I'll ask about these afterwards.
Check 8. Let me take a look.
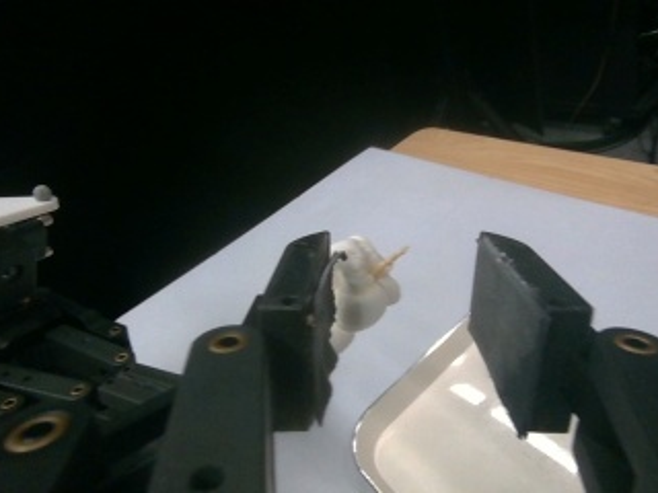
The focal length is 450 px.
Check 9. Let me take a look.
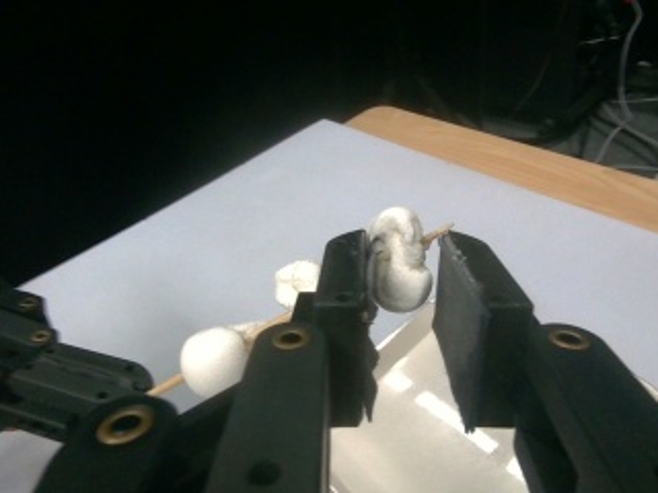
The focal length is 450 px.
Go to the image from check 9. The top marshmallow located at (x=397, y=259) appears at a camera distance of 9.5 cm.
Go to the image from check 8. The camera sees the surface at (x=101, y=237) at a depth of 96.1 cm.
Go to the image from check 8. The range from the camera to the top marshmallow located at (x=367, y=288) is 13.0 cm.
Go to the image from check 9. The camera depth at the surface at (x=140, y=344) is 34.5 cm.
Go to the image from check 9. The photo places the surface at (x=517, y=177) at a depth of 43.1 cm.
